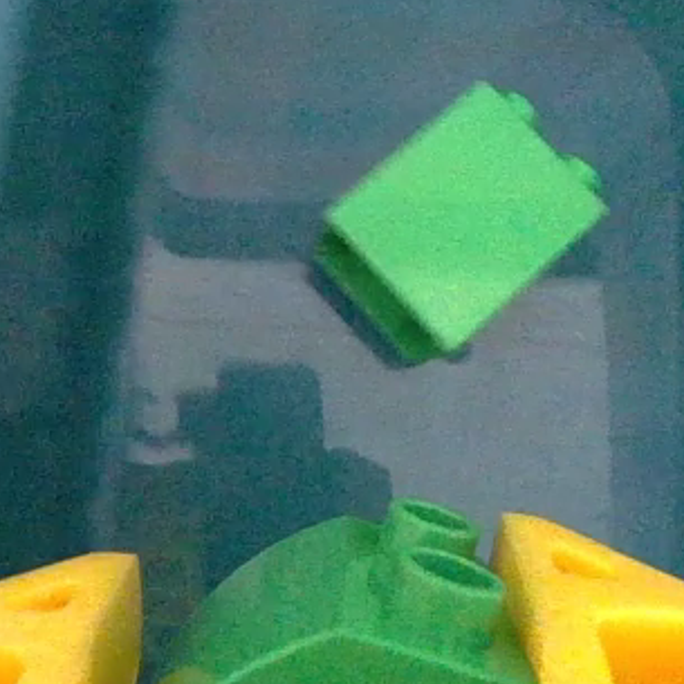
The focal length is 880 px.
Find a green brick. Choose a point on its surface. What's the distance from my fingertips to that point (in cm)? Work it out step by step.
Where the fingertips would meet: pixel (290, 586), depth ≈ 9.3 cm
Green brick: pixel (333, 678), depth ≈ 6.6 cm
Forward = object depth - fingertip depth = 6.6 - 9.3 = -2.7 cm
Right of the fingertips ≈ 0.3 cm
Down from the fingertips ≈ -0.3 cm
Distance = √(forward² + right² + down²) = √((-2.7)² + 0.3² + (-0.3)²) = 2.7 cm
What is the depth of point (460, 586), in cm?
7.0
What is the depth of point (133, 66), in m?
0.18
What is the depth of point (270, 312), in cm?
18.3
